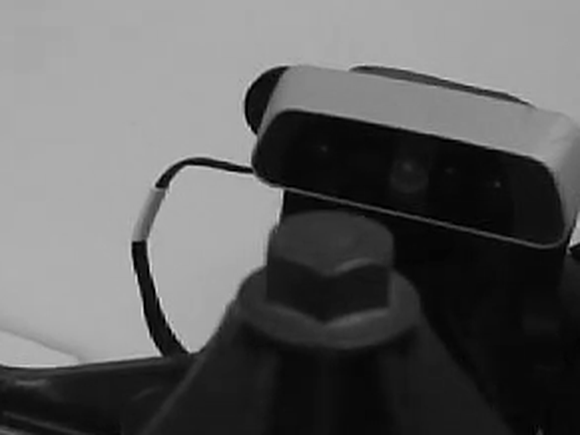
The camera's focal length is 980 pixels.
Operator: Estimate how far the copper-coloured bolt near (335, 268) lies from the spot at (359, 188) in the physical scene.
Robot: 12 centimetres
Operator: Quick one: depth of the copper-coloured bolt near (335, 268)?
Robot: 10 centimetres
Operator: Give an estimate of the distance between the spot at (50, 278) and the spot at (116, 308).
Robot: 5 centimetres
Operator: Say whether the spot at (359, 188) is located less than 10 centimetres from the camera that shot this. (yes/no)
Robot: no
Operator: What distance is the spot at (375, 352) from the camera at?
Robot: 10 centimetres
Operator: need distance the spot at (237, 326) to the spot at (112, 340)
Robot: 68 centimetres
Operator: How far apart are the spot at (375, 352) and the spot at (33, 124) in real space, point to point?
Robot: 65 centimetres
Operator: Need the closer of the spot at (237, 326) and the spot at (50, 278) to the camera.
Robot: the spot at (237, 326)
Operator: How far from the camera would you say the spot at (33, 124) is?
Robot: 72 centimetres
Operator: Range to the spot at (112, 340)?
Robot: 77 centimetres
